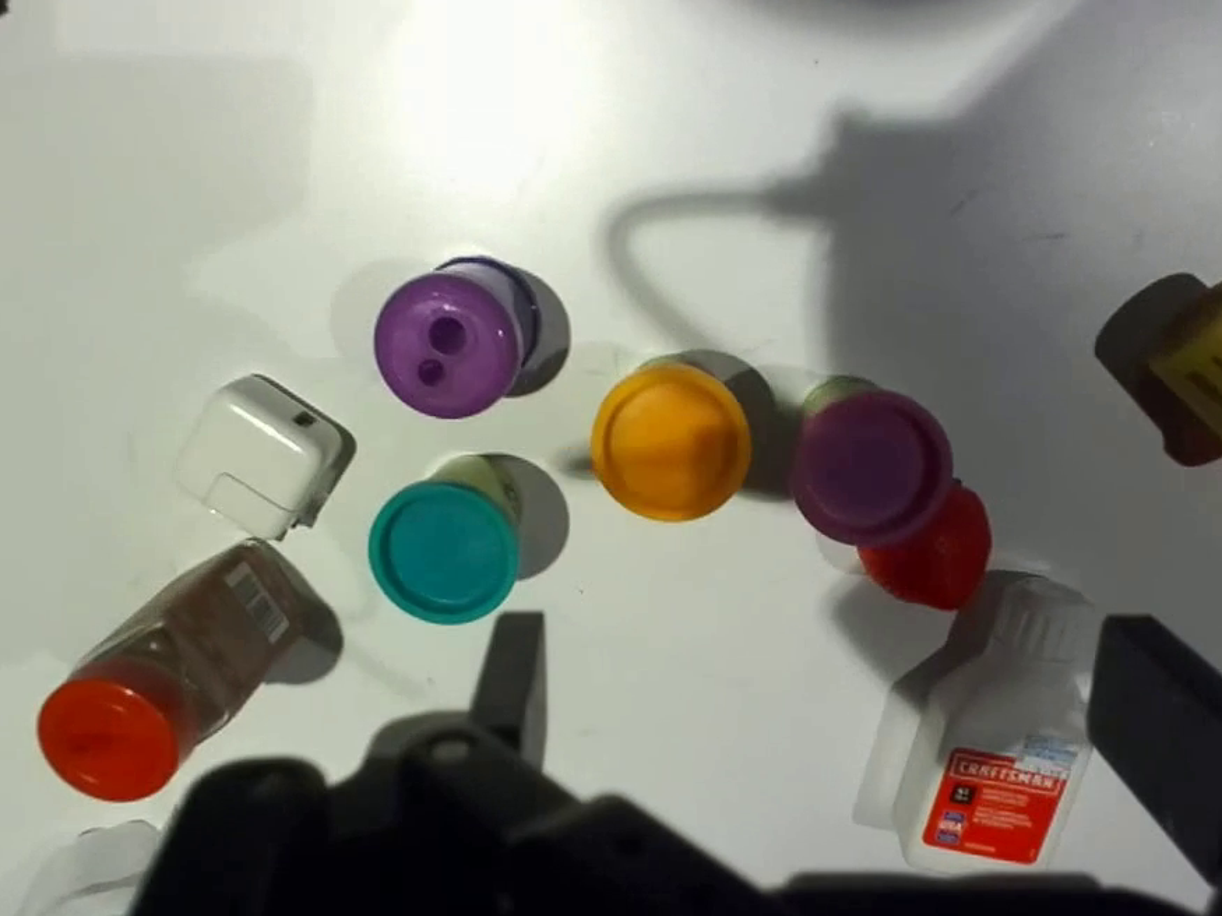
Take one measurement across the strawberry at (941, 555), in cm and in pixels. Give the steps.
True size ≈ 4.0 cm
Endpoints: (890, 592), (989, 523)
Apparent size = sqrt((989 - 890)^2 + (592 - 523)^2) = 121 px
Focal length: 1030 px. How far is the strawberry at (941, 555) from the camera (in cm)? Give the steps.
Depth = focal length * true size / apparent size = 1030 * 4.0 / 121 = 34.0 cm
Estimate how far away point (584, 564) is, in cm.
40.0
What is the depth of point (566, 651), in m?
0.413
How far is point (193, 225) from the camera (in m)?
0.364
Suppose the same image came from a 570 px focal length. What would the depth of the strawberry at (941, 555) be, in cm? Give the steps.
Depth = focal length * true size / apparent size = 570 * 4.0 / 121 = 18.8 cm
